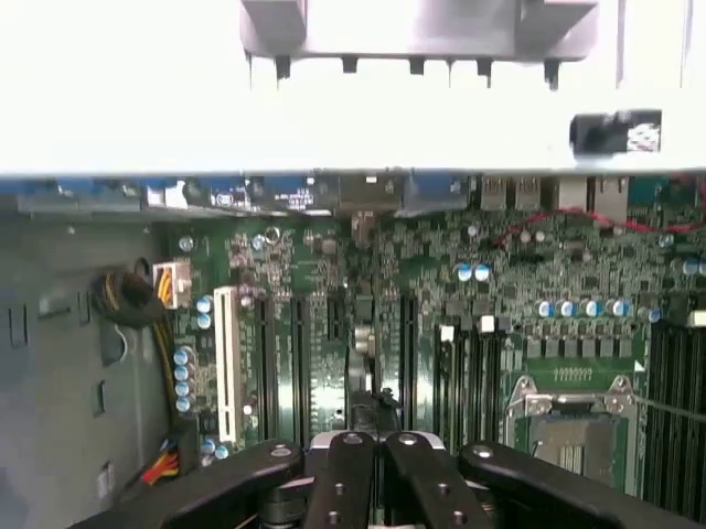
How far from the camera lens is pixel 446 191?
0.429 ft

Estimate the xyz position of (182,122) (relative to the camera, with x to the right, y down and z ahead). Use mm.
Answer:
(-37, -32, 93)

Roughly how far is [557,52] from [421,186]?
0.619 feet

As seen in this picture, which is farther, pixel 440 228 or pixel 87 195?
pixel 440 228

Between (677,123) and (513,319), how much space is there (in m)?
0.167

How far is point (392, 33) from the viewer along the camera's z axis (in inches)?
9.85

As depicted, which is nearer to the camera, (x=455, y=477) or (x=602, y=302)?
(x=455, y=477)

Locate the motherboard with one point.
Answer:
[331,332]

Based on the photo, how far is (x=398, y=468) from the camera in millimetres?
97

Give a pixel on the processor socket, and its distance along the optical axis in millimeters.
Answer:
[575,424], 249 millimeters

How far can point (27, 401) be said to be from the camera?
0.151 m

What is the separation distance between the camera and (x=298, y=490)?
0.095m

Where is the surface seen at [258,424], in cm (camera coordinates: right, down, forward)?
(-5.4, 9.1, 25.2)

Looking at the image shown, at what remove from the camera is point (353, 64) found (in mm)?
256

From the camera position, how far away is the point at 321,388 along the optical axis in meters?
0.251

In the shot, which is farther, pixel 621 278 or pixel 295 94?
pixel 621 278

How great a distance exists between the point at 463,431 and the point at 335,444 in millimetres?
167

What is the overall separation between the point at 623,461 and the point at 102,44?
0.391 metres

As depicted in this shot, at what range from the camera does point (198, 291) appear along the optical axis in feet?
0.808
